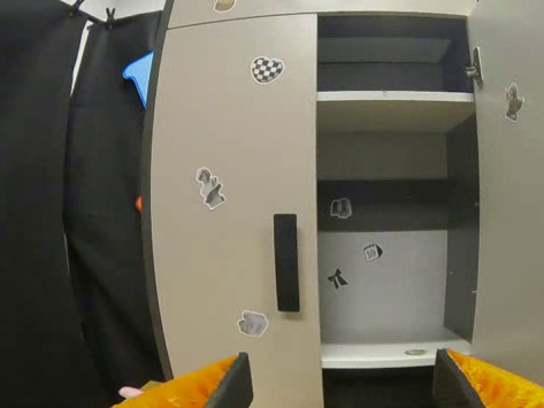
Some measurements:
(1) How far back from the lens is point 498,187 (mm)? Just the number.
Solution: 385
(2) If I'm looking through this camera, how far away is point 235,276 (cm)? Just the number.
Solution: 50.4
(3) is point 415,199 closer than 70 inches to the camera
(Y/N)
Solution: Y
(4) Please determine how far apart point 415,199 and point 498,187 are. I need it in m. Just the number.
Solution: 0.339
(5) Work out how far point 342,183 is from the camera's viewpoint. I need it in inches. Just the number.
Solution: 29.6
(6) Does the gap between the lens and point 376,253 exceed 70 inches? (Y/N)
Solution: N
